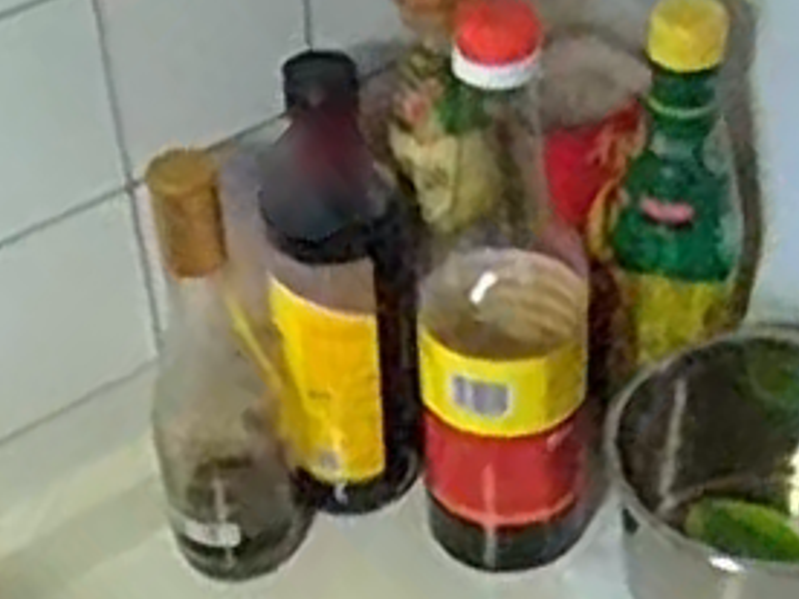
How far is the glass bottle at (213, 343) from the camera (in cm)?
78.0
